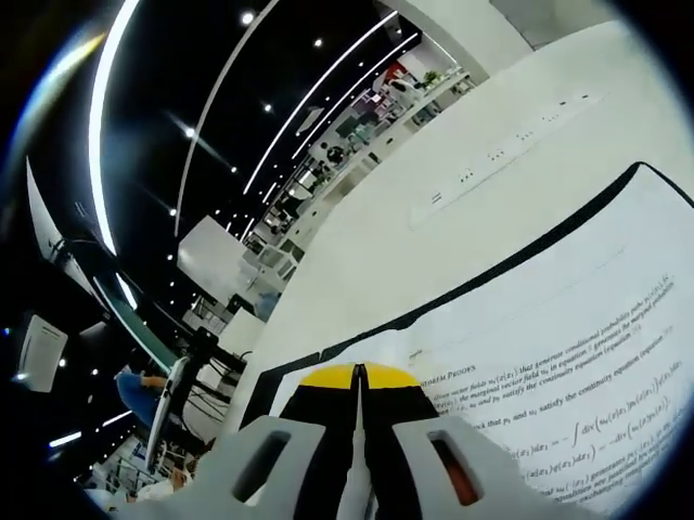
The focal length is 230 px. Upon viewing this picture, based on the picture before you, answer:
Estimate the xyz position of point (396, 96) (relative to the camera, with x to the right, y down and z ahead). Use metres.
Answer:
(0.740, -3.084, 3.333)

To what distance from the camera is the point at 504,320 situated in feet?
0.272

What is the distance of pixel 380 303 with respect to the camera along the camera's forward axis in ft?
0.636

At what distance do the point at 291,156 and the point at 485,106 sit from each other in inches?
224.80

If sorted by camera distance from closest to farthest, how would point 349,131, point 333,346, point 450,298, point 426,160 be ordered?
1. point 450,298
2. point 333,346
3. point 426,160
4. point 349,131

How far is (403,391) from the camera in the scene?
79 mm

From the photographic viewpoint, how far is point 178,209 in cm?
298.3

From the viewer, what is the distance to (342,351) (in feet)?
0.618

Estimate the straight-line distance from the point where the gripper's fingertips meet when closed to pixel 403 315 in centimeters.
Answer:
5.0

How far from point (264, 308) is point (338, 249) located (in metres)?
3.585

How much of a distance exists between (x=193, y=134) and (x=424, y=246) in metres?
3.235

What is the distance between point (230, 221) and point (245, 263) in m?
2.144

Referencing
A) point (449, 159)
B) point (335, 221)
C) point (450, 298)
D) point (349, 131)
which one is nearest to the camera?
point (450, 298)

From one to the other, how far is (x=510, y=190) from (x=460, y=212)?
5.1 centimetres

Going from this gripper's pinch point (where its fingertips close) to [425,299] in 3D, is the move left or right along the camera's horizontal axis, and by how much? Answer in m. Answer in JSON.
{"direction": "right", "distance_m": 0.044}

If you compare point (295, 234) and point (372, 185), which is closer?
point (372, 185)

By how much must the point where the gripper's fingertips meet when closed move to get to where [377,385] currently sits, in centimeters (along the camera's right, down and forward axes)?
(0.5, -1.2, -4.1)

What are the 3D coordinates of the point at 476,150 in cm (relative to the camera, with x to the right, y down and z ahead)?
(15.0, -14.3, 23.1)

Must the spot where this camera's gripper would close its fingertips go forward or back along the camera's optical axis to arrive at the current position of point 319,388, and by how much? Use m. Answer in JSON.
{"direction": "back", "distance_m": 0.045}

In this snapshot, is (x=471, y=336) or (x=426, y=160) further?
(x=426, y=160)

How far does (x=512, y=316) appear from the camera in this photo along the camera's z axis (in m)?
0.081

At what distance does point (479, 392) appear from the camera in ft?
0.231

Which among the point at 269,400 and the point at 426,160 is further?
the point at 426,160

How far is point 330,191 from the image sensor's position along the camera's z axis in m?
2.489

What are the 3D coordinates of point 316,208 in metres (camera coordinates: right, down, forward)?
(-0.457, -0.649, 2.552)

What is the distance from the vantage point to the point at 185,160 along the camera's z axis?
91.30 inches

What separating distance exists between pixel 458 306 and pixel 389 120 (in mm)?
4124
